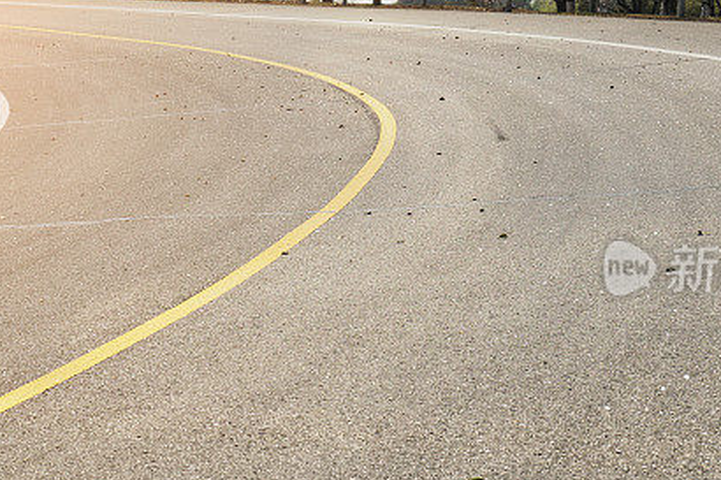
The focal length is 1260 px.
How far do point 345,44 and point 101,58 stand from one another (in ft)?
13.8

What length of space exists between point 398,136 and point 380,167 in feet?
5.37

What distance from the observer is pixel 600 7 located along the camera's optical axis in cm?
4641

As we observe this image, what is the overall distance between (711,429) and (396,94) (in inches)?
422

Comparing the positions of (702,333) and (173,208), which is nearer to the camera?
(702,333)

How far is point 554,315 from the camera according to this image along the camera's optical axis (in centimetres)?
638

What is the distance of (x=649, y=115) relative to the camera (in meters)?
12.7

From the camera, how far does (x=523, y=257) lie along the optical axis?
755 centimetres

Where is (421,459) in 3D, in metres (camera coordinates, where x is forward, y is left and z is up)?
(4.57, -0.22, -0.80)

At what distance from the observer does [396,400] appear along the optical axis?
5206 mm

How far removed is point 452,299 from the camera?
672 cm

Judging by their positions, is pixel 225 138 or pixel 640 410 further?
pixel 225 138

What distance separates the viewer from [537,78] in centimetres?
1598

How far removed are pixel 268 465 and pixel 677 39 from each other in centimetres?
1658

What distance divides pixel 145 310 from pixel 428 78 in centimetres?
1042

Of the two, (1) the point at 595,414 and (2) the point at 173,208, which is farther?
(2) the point at 173,208

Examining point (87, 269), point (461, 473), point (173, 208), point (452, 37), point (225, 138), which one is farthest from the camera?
point (452, 37)

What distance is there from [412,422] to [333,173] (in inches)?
228

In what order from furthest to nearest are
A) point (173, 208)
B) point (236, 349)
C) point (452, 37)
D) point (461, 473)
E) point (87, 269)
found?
point (452, 37) > point (173, 208) > point (87, 269) > point (236, 349) > point (461, 473)

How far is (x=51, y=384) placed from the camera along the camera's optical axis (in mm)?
5478

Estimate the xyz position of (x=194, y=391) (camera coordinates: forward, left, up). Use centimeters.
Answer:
(536, 71, -65)

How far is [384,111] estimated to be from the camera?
45.6ft

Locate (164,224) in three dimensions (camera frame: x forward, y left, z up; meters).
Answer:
(8.96, 1.40, 0.11)
